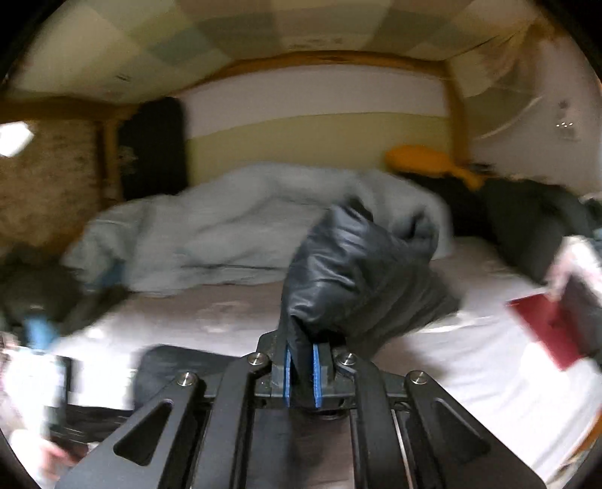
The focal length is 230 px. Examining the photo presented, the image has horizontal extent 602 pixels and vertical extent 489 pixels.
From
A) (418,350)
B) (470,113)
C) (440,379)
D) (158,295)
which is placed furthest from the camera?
(470,113)

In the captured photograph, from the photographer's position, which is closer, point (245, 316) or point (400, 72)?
point (245, 316)

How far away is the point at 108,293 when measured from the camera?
0.560m

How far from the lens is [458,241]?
2.407 ft

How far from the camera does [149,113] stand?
837 millimetres

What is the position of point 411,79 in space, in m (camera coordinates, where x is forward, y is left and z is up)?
(0.825, -0.560, 0.889)

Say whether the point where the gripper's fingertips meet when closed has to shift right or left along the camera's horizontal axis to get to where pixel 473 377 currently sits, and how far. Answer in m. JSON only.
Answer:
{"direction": "right", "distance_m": 0.264}

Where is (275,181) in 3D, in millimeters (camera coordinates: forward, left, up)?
(689, 79, 223)

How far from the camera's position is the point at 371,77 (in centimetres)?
84.4

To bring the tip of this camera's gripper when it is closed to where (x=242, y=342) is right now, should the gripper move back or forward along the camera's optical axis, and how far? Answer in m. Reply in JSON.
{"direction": "forward", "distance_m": 0.299}

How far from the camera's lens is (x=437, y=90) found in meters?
0.833

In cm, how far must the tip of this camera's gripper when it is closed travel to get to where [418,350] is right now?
31.2

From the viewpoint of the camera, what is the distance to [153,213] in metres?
0.767

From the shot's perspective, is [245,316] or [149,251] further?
[149,251]

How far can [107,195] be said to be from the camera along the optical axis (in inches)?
37.92

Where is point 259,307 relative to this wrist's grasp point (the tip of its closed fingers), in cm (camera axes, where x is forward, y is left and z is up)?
(41.2, 9.9, -9.2)

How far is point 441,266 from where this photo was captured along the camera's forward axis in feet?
1.912

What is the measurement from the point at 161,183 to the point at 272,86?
2.417 ft

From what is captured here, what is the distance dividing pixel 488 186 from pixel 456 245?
0.268 meters

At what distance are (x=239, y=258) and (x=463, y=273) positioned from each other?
0.626m

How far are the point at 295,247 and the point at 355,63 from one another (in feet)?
3.177

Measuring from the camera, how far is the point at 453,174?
0.801 metres

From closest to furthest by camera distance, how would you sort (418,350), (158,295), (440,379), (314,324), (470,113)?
1. (314,324)
2. (440,379)
3. (418,350)
4. (158,295)
5. (470,113)

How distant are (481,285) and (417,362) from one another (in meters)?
0.328

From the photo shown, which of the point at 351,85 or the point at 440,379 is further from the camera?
the point at 351,85

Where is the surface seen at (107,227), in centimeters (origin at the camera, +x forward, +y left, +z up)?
(59.1, 66.6, 9.1)

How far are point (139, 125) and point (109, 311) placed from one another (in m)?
0.957
